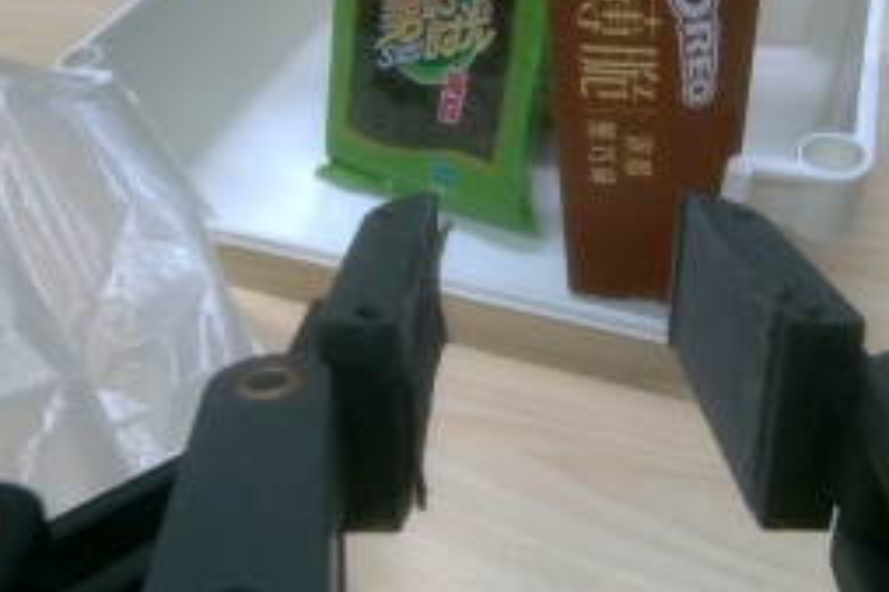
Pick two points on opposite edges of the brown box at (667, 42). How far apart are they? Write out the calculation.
Physical size ~ 5.2 cm
Edges: (551, 42), (754, 42)
Apparent size = 754 - 551 = 203 px
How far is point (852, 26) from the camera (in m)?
0.307
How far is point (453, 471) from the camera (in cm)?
23.9
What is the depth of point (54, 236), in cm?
19.7
